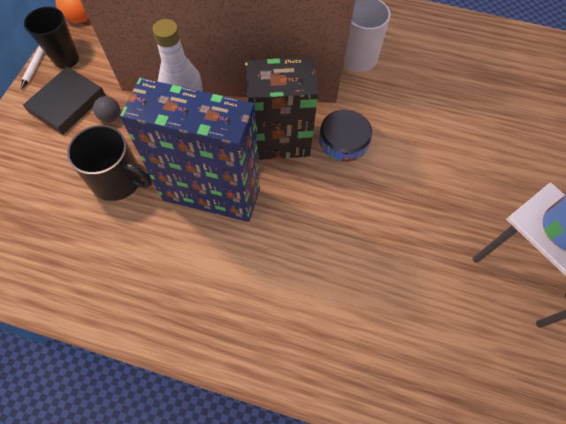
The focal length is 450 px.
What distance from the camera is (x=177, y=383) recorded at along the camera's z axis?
147.6 cm

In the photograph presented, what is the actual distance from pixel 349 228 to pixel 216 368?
0.28 metres

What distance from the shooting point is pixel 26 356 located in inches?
59.21

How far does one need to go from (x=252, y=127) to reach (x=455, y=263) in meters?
0.37

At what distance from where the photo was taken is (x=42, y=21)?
2.557 ft

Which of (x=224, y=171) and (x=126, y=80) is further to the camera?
(x=126, y=80)

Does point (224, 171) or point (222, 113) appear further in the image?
point (224, 171)

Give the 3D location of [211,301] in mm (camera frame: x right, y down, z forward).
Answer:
(-102, 129, 648)

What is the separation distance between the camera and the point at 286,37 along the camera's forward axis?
0.67 metres

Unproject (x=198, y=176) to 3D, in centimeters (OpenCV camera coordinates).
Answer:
(-11.2, -4.8, 60.2)

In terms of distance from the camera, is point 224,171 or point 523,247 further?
point 523,247

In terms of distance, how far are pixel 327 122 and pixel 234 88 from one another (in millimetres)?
175

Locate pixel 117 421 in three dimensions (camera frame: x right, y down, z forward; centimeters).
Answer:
(-52.2, 66.1, 142.6)

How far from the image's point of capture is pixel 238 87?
77.9cm

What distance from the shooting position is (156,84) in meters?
0.54

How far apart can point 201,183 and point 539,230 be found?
1.423ft

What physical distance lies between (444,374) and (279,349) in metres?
0.23

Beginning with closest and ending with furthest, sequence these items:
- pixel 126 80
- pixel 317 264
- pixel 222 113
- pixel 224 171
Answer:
pixel 222 113 < pixel 224 171 < pixel 317 264 < pixel 126 80

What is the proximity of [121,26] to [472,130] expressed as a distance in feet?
1.94

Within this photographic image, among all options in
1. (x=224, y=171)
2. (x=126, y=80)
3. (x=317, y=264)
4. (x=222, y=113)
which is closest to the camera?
(x=222, y=113)

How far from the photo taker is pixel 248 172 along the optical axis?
0.59m

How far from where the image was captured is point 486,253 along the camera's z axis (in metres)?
0.64

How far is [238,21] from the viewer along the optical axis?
2.129 feet
